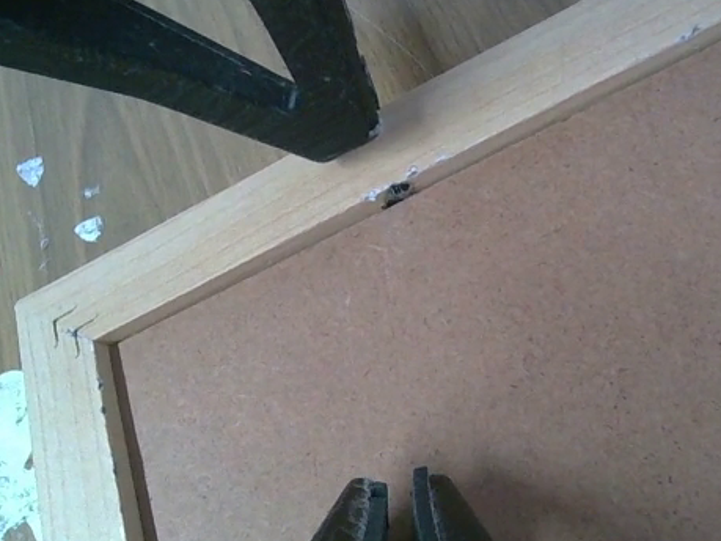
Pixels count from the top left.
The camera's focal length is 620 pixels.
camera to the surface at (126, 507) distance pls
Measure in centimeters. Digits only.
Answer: 11.2
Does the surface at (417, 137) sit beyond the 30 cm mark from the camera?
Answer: no
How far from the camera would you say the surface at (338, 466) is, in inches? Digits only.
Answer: 4.1
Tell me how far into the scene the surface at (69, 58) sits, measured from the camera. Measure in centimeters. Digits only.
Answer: 9.0
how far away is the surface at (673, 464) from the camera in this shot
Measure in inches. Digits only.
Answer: 3.4
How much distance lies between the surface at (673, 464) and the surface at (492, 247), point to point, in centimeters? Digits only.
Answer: 4.5
